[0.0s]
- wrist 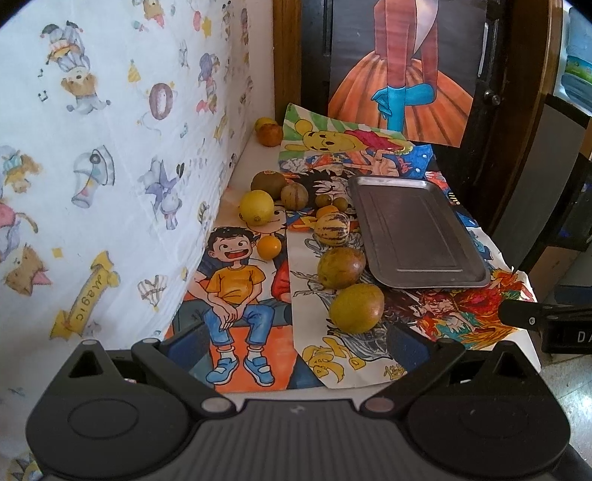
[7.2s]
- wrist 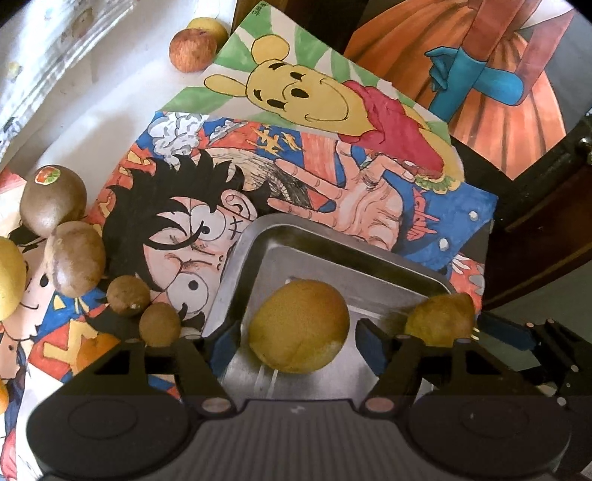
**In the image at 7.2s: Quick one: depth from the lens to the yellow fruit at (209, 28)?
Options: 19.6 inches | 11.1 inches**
11.1 inches

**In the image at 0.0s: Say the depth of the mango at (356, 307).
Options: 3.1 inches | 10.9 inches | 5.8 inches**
10.9 inches

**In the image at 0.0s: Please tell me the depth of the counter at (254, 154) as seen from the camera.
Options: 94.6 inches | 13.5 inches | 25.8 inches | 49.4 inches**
25.8 inches

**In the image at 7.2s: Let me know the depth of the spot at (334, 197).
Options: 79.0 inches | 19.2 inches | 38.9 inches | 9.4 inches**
9.4 inches

